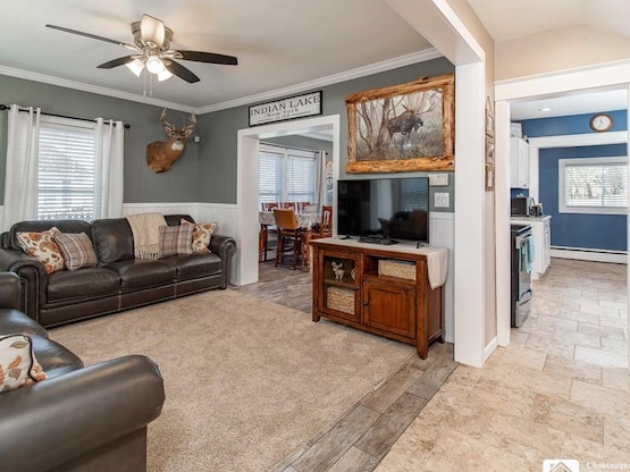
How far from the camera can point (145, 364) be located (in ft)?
3.96

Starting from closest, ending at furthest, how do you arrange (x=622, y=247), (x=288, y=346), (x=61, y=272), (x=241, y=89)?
(x=288, y=346) → (x=61, y=272) → (x=241, y=89) → (x=622, y=247)

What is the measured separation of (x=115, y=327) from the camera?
11.2 feet

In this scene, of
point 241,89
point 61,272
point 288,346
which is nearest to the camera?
point 288,346

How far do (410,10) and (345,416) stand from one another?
86.5 inches

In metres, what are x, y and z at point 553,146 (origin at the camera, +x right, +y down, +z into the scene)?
(4.47, -1.67, 6.45)

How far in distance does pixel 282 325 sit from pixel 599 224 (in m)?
6.53

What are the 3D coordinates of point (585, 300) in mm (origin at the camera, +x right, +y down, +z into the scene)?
(3276, 773, 4228)

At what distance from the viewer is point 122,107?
15.5 feet

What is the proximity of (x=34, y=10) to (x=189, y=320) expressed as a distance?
110 inches

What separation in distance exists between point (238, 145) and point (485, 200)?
136 inches

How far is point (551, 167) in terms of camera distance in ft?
22.8

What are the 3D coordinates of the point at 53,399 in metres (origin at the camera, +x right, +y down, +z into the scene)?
(-0.71, 0.44, 1.00)

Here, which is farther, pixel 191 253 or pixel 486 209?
pixel 191 253

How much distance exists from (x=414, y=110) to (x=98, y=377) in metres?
3.05

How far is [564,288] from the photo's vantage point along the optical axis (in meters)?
4.75

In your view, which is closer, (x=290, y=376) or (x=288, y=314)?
(x=290, y=376)

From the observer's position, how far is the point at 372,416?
2.03 m

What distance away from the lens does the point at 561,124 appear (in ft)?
20.3

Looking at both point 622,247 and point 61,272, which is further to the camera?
point 622,247

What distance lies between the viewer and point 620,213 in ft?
20.8

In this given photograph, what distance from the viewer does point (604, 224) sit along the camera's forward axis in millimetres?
6465

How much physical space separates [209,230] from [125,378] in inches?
146
